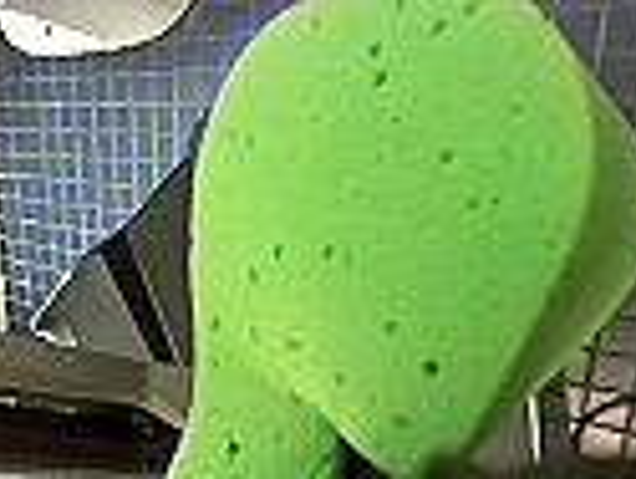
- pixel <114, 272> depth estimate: 21 inches
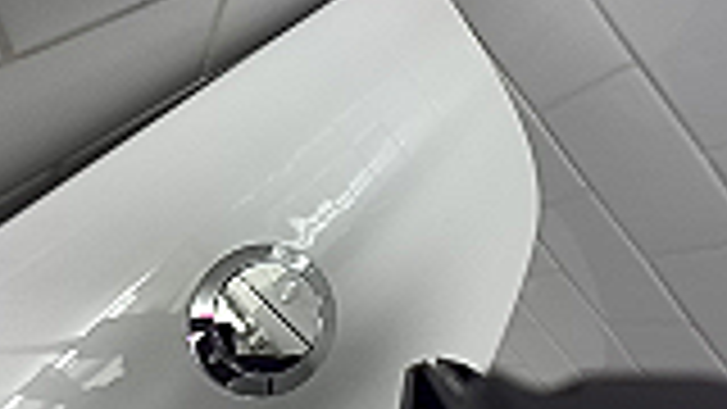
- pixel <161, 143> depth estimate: 7 inches
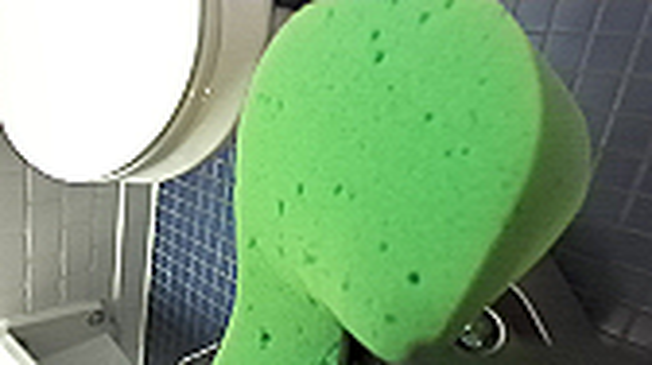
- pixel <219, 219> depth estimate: 38 inches
